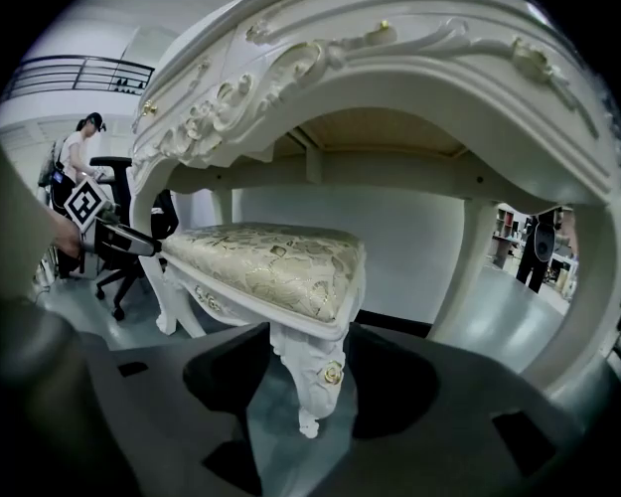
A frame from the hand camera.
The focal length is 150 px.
With pixel [271, 140] set to zero depth, pixel [320, 154] sits at 27.3 centimetres.
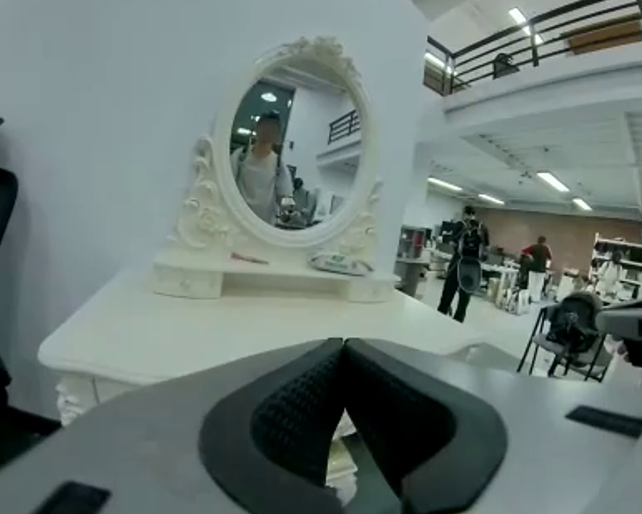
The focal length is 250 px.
With pixel [308, 296] set to zero depth, pixel [423, 175] sits at 338.6 centimetres.
